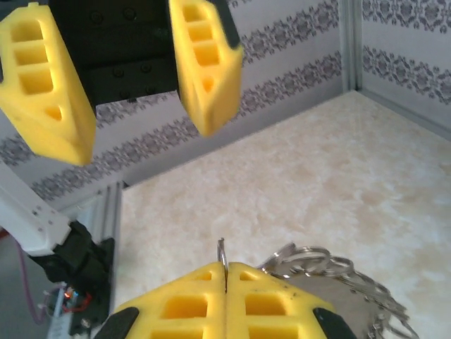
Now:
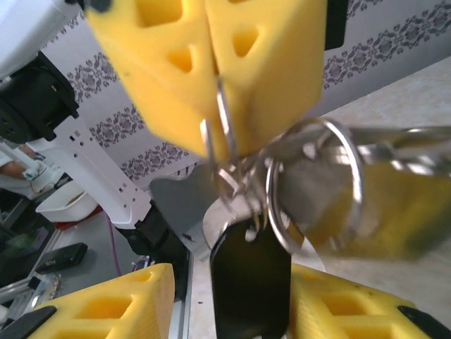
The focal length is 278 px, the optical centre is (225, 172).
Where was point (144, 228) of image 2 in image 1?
[64, 252]
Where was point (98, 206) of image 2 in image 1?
[0, 232]
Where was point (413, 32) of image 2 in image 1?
[309, 75]
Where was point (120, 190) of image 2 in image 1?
[34, 213]
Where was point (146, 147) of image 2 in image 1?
[62, 167]
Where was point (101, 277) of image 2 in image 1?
[3, 315]
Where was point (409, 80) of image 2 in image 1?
[308, 114]
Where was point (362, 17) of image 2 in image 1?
[271, 59]
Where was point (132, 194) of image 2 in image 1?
[48, 217]
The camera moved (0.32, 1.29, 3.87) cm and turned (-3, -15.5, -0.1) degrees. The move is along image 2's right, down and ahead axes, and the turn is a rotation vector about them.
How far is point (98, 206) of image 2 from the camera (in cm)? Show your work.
Match in image 1: (0, 232)
Lens distortion: small
Without the rotation = (0, 232) rotated by (3, 15.5, 0.1) degrees = (105, 209)
Shift in x = 105 - 98 = 7 px, too small to triangulate
Depth ≈ 87.5 cm
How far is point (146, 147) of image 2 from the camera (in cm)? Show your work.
Match in image 1: (62, 167)
Lens distortion: small
Without the rotation = (62, 167) rotated by (3, 15.5, 0.1) degrees = (151, 153)
Shift in y = 153 - 147 = 6 px, too small to triangulate
Depth ≈ 78.4 cm
